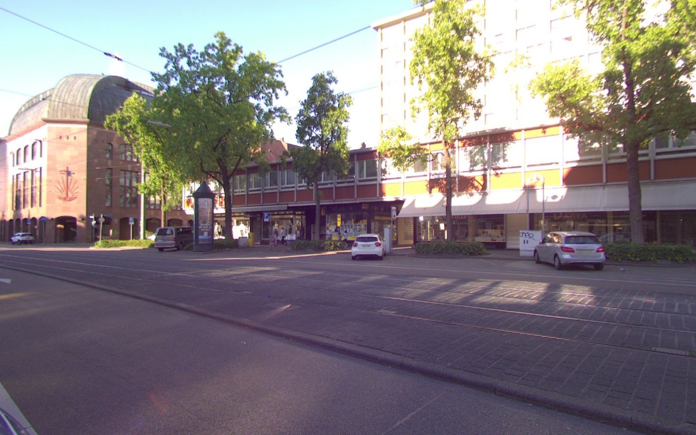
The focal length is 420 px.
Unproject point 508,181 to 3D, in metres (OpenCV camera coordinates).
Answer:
(10.51, -2.29, 27.65)

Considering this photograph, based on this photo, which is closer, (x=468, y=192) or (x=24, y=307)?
(x=24, y=307)

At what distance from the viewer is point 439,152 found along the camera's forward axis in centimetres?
3101

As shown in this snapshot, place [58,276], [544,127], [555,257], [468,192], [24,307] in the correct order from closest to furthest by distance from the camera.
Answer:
[24,307], [58,276], [555,257], [544,127], [468,192]

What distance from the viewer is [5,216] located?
6819 cm

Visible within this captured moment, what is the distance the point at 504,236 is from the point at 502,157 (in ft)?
19.3

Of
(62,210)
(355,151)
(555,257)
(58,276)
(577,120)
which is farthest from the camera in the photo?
(62,210)

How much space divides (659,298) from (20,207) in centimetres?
7988

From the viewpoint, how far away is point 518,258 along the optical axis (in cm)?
2262

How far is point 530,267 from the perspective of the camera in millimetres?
18684

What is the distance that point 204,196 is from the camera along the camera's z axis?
32.1m

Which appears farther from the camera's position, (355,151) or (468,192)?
(355,151)

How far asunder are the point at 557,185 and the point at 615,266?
8414 millimetres

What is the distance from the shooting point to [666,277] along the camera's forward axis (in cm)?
1475

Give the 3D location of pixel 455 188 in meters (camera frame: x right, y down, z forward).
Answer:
(7.60, -1.98, 29.96)

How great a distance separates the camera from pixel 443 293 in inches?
365

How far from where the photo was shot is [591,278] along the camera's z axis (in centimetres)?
1424

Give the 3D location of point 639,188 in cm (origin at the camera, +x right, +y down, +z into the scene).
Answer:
(1371, -131, 1988)

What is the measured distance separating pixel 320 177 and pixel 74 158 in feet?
129

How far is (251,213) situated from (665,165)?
35632 mm

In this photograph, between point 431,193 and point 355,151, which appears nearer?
point 431,193

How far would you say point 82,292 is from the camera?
9842 mm

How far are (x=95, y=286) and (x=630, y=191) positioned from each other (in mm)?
25674
